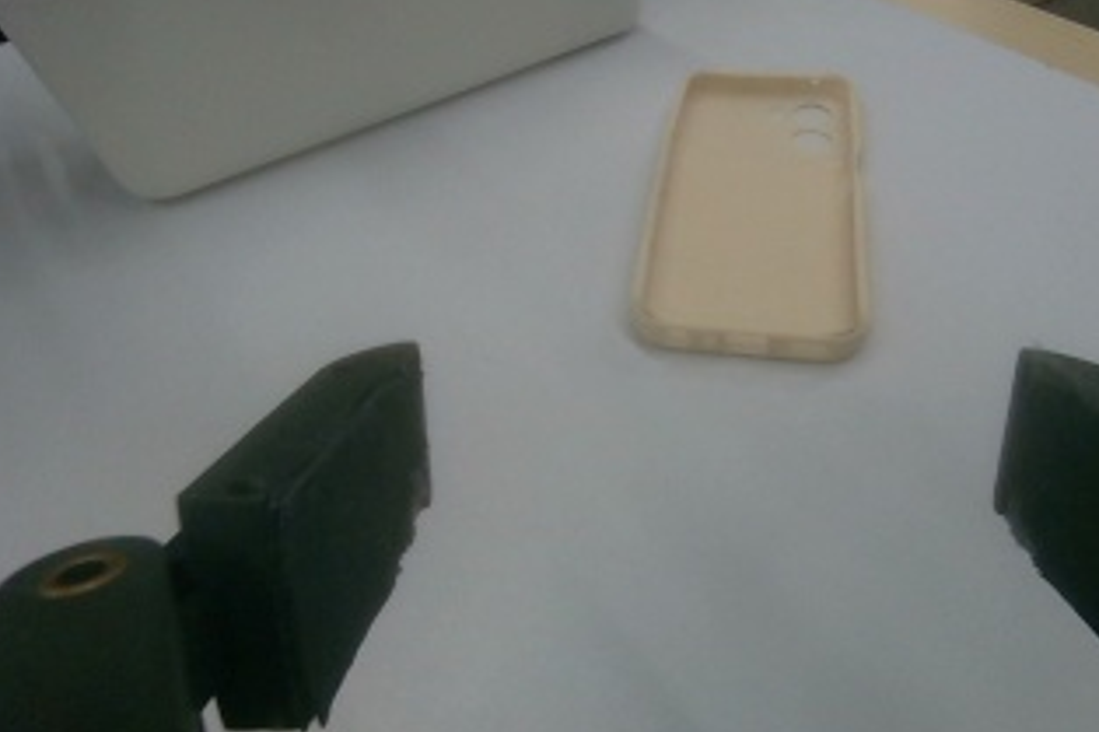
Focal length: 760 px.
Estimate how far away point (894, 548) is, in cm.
20.9
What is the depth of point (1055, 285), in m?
0.27
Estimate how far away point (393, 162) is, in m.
0.34
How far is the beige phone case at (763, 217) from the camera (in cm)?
30.0
